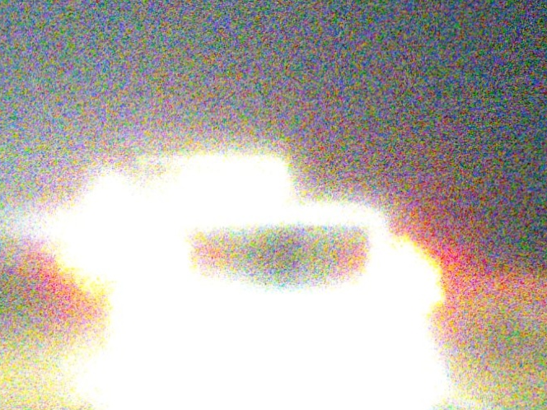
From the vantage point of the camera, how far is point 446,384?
15.9 metres

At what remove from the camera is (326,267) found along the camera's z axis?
1590 centimetres

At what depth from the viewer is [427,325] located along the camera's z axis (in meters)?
15.9

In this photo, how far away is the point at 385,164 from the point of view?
52.3ft

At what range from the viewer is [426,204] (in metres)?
16.1

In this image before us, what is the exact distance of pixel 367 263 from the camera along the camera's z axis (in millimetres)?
15787

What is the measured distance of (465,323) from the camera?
16.0 m

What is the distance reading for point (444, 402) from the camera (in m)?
15.9

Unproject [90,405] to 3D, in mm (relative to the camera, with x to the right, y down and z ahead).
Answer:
(-1022, 1112, 15738)

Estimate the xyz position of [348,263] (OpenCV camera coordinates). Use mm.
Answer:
(418, 327, 15846)

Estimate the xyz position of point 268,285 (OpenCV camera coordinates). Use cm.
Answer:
(-3, 45, 1577)

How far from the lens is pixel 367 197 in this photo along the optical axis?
16.0 metres
